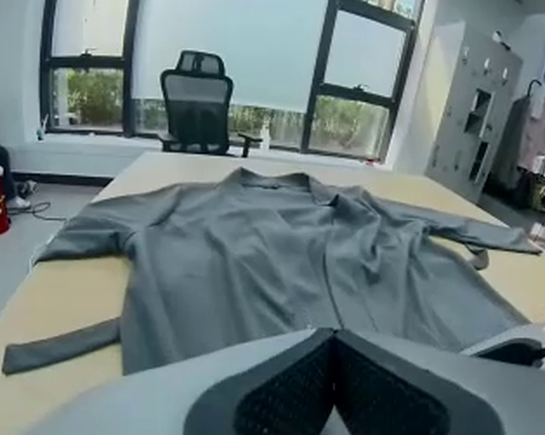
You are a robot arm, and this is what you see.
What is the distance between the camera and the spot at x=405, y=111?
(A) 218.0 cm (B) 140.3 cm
(A)
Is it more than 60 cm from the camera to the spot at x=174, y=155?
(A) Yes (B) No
(A)
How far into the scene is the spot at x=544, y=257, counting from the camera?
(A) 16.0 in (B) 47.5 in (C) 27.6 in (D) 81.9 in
(A)
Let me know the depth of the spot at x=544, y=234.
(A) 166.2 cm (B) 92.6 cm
(A)
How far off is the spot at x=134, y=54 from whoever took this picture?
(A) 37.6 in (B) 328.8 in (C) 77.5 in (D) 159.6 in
(C)
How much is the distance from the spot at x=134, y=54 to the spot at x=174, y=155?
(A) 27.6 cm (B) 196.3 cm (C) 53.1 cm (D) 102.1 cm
(B)
